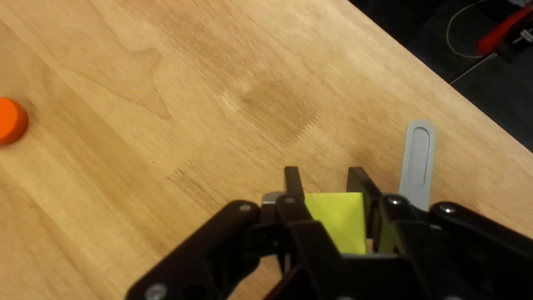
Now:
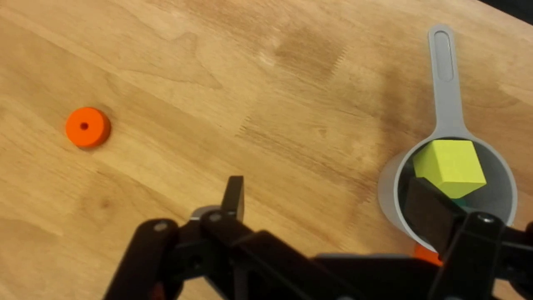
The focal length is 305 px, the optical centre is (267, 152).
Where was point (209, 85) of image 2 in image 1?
[156, 112]
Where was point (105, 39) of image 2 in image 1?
[59, 30]
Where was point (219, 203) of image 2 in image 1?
[121, 254]
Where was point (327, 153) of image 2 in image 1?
hidden
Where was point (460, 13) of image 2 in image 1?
[451, 113]
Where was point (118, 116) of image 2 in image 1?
[40, 118]
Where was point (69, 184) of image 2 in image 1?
out of view
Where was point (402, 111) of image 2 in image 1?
hidden
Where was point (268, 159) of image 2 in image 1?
[196, 216]
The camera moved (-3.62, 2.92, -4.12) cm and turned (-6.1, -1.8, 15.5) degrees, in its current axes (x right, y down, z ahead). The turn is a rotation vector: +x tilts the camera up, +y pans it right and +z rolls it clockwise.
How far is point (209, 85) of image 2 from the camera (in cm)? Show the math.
In image 1: (156, 112)
Lens distortion: small
Corrected for the turn = (156, 112) rotated by (6.1, 1.8, -15.5) degrees = (154, 110)
Shift in x = 154 - 209 = -55 px
Pixels from centre = 154 - 267 = -113 px
Depth = (focal length × move right - pixels from centre × move ahead) / shift = (305 × (-3.62) - (-113) × (-4.12)) / (-55) = (-1104.1 - 465.56) / (-55) = -1569.66 / (-55) = 28.5 cm
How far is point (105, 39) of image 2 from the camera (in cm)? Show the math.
In image 1: (59, 30)
Lens distortion: small
Corrected for the turn = (59, 30) rotated by (6.1, 1.8, -15.5) degrees = (35, 55)
Shift in x = 35 - 105 = -70 px
Pixels from centre = 35 - 267 = -232 px
Depth = (focal length × move right - pixels from centre × move ahead) / shift = (305 × (-3.62) - (-232) × (-4.12)) / (-70) = (-1104.1 - 955.84) / (-70) = -2059.94 / (-70) = 29.4 cm
